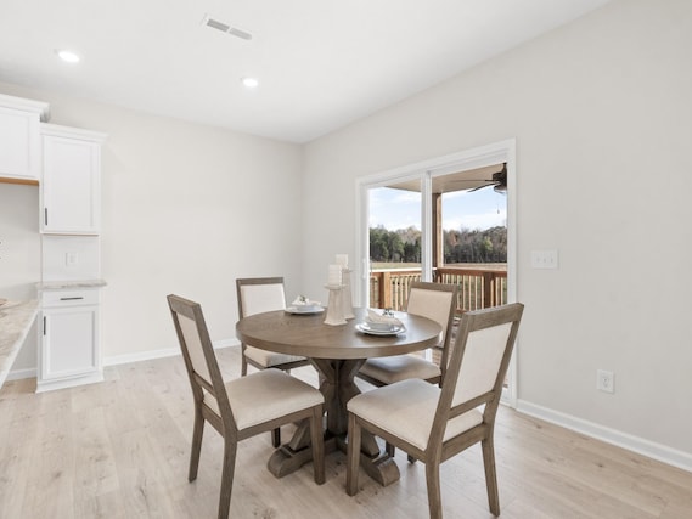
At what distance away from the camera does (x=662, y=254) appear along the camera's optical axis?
2.13 metres

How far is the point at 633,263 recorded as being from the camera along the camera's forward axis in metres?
2.23

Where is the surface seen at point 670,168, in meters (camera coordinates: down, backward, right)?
(-0.50, -2.09, 1.76)

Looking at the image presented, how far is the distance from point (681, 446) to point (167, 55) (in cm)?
412

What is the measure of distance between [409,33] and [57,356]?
3749 mm

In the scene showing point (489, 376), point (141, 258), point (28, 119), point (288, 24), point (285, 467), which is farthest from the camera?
point (141, 258)

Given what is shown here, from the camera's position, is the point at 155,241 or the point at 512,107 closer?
the point at 512,107

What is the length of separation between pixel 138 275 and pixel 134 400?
145 centimetres

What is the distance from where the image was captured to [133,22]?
2.34 metres

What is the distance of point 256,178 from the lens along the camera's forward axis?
183 inches

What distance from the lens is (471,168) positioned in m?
3.13

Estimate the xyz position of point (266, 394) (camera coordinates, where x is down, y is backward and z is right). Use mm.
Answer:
(642, -1734, -378)

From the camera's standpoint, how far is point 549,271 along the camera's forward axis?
2580 mm

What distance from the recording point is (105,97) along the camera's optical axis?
135 inches

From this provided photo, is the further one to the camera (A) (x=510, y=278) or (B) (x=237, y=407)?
(A) (x=510, y=278)

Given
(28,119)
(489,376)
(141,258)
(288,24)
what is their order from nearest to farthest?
(489,376)
(288,24)
(28,119)
(141,258)

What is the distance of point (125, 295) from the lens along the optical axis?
3.71 metres

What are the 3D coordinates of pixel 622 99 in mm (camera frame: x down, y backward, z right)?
(-948, -2254, 1625)

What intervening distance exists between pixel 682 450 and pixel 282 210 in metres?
4.23

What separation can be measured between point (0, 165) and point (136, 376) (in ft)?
6.80

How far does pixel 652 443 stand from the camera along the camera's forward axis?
216 centimetres

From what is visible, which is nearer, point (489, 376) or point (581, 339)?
point (489, 376)

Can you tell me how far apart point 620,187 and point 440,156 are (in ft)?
4.45
